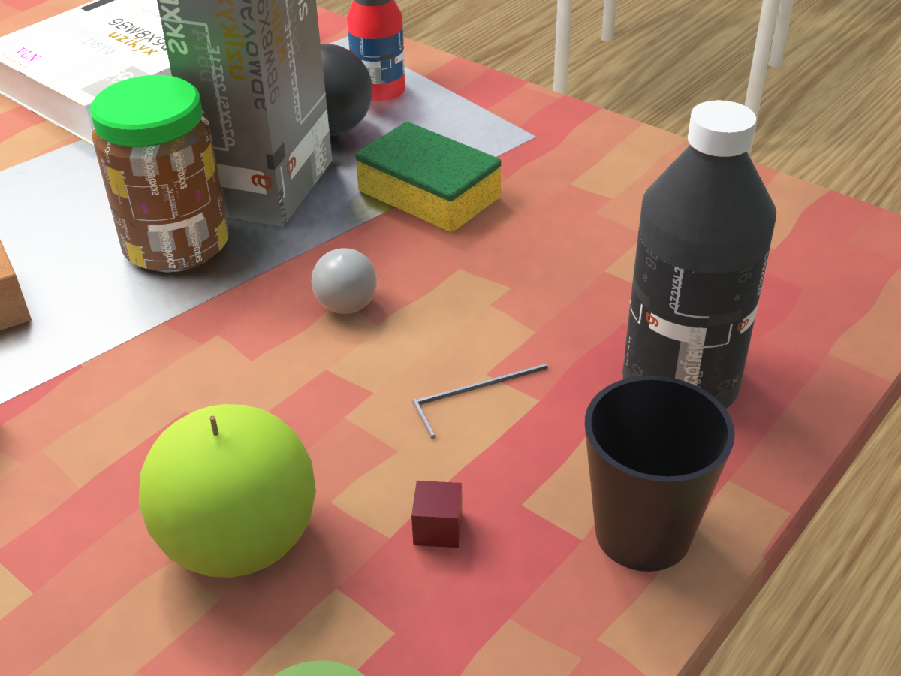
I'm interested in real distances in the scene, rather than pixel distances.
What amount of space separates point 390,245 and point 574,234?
0.123 m

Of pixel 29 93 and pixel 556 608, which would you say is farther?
pixel 29 93

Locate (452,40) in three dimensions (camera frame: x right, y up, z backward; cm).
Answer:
(0.4, 68.6, -255.2)

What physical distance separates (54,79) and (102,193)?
0.124m

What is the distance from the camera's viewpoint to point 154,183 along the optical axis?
26.07 inches

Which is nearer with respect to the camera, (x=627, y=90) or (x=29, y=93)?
(x=29, y=93)

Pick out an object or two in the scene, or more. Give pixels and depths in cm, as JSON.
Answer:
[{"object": "jar", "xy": [159, 172], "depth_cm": 65.8}, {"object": "bottle", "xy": [701, 258], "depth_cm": 53.5}]

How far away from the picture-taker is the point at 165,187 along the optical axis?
66.6 centimetres

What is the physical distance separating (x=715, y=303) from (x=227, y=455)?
0.249 meters

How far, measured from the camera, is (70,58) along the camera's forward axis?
0.867 meters

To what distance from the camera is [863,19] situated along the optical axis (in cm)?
259.8

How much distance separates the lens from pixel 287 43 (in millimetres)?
701

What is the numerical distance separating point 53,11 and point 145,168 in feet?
1.481

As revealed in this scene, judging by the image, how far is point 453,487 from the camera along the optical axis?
0.541 m

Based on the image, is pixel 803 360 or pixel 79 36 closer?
pixel 803 360

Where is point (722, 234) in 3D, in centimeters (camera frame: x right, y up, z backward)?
(13.0, 4.9, -52.8)

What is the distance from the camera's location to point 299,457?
51.0 centimetres

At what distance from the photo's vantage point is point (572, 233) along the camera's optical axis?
2.423 feet
